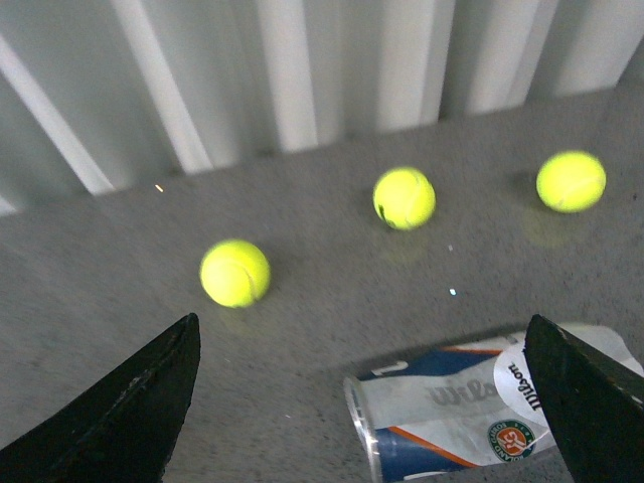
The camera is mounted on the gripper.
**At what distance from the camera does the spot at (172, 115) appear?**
Looks like 0.513 meters.

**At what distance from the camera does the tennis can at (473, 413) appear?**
Looks like 0.283 meters.

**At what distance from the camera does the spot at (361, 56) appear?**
Looks like 0.524 meters.

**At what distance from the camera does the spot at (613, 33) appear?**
Looks like 0.595 meters.

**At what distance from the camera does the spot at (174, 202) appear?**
Looks like 0.558 meters.

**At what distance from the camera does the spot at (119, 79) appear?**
Looks like 0.476 meters.

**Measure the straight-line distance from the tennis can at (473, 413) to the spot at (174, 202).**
The distance is about 0.453 meters.

